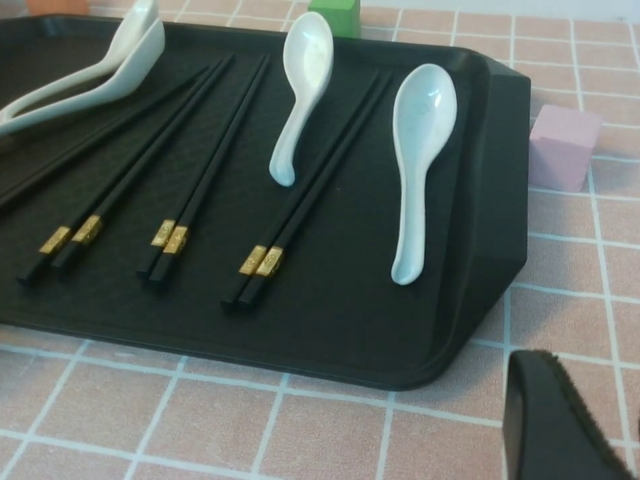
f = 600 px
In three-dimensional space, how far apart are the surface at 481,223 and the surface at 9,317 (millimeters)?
roughly 232 millimeters
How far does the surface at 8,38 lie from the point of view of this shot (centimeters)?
roughly 51.6 centimeters
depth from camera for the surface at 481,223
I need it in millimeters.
roughly 292 millimeters
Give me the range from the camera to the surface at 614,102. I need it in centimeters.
roughly 43.9 centimeters
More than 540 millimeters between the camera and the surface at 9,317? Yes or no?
no
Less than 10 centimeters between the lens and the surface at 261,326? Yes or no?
no
